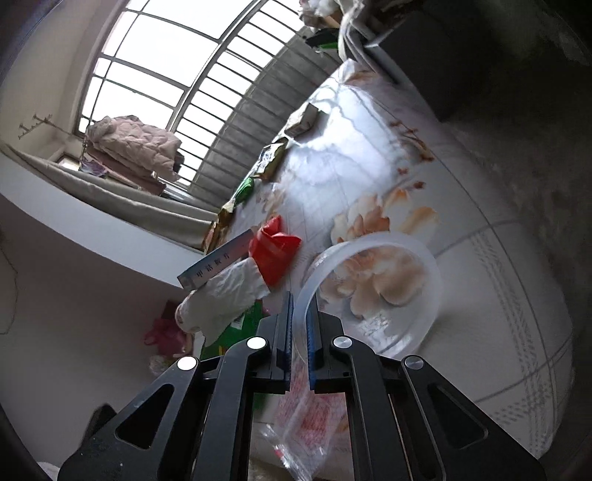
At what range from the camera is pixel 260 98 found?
1.737 meters

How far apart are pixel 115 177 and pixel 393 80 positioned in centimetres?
191.9

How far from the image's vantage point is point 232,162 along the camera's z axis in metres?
2.185

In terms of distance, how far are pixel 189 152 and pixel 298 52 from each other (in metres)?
1.435

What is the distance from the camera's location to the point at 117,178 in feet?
4.258

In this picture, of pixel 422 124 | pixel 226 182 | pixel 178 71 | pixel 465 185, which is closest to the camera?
pixel 465 185

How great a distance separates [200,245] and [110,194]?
723mm

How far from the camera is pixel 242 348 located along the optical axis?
0.243ft

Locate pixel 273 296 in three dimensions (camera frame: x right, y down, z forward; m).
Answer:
(-0.032, 0.059, 0.256)

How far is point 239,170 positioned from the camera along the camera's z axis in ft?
7.437

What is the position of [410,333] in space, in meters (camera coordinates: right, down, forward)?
(0.069, 0.056, 0.126)

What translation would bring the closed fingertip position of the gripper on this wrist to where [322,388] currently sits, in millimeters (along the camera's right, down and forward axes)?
(6, 12, -63)

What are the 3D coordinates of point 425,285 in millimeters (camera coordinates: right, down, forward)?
(79, 26, 130)

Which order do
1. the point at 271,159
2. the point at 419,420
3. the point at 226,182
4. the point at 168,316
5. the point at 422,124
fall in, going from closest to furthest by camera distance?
the point at 419,420, the point at 422,124, the point at 271,159, the point at 168,316, the point at 226,182

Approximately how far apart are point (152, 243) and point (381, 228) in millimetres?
1345

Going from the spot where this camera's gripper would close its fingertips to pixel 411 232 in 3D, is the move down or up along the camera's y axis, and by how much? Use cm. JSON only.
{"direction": "up", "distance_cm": 4.6}

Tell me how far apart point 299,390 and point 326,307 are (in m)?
0.083

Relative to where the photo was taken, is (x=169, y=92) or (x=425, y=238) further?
(x=169, y=92)

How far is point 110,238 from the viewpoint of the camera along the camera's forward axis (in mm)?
930

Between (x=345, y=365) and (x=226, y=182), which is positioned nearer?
(x=345, y=365)

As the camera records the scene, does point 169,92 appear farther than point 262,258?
Yes

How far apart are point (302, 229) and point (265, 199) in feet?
0.574

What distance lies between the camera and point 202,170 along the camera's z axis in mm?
2182

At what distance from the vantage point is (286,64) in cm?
151.7

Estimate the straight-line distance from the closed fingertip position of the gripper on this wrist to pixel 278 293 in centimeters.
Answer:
12.9

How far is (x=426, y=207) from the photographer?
0.148m

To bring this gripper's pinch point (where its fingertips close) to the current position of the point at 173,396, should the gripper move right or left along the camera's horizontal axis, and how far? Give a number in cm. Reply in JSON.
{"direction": "left", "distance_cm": 3.8}
